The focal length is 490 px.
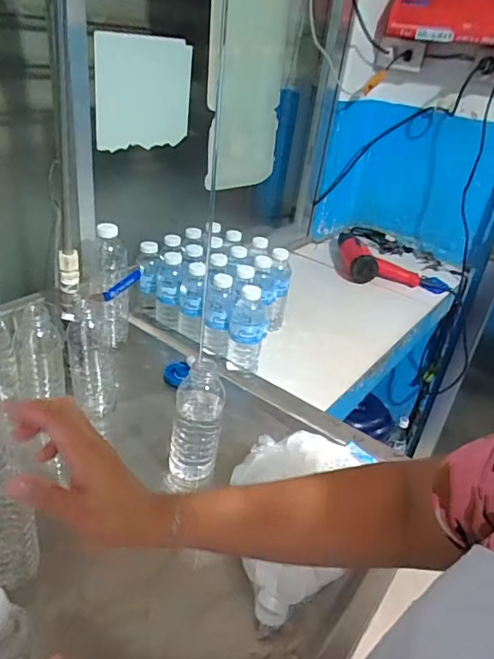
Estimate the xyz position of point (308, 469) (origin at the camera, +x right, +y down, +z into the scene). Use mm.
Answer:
(70, 159, 560)

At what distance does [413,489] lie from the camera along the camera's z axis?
0.390m

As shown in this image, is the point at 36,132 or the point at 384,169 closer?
the point at 36,132

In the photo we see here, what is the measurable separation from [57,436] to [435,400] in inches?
57.26

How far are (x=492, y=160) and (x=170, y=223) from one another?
0.819 metres

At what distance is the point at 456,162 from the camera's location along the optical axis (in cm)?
138.0

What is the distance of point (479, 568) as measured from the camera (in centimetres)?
27.7

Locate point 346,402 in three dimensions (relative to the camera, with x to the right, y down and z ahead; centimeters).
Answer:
(18.5, 13.6, 91.6)

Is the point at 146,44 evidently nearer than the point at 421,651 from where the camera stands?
No

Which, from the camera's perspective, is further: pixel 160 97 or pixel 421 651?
pixel 160 97

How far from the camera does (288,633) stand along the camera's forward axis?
48.0 centimetres

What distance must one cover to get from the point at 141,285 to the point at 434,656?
76.6cm

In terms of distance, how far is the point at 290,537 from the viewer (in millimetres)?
392

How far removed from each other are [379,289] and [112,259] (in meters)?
0.721

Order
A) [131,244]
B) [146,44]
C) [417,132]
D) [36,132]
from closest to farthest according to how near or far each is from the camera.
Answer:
[146,44] → [36,132] → [131,244] → [417,132]

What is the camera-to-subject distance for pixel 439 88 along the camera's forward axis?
1.313 m

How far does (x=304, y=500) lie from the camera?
1.316 feet

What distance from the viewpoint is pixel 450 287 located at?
131.6cm

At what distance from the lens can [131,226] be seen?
1149mm

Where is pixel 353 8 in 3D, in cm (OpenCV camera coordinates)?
(25.1, -75.7, 116.3)

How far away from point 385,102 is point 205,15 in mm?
534

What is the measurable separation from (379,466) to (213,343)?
0.473m

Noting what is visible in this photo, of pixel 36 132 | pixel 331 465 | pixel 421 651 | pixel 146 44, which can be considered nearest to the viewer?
pixel 421 651
